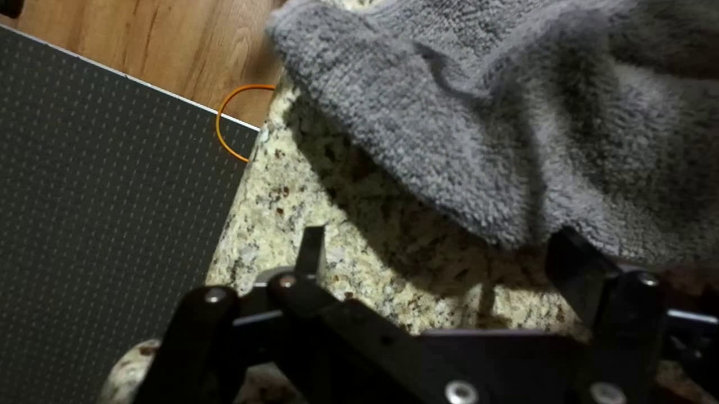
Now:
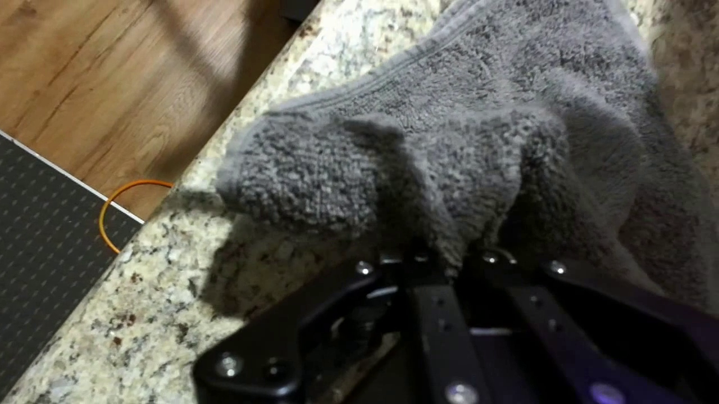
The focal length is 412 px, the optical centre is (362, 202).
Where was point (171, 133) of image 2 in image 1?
[252, 34]
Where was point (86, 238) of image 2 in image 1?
[212, 151]
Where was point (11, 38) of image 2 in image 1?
out of view
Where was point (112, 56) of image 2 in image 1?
out of view
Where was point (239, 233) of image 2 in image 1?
hidden
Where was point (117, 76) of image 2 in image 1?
out of view
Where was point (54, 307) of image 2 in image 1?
[207, 212]
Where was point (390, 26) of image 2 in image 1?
out of view
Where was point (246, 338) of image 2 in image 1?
on the gripper
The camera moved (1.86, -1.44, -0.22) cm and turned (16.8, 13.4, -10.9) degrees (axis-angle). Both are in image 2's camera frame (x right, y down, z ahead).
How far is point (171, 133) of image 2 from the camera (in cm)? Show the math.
In image 1: (252, 34)
Lens distortion: small
With the camera's turn undone = (252, 34) rotated by (-16.8, -13.4, 10.9) degrees = (178, 129)
Disparity in x = 178 - 171 = 7 px, too small to triangulate
Depth by eye ≈ 100.3 cm
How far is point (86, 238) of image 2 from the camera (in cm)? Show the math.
In image 1: (212, 151)
Lens distortion: small
With the camera's turn undone = (212, 151) rotated by (-16.8, -13.4, 10.9) degrees = (94, 233)
Disparity in x = 94 - 86 = 8 px, too small to triangulate
Depth by eye ≈ 95.3 cm
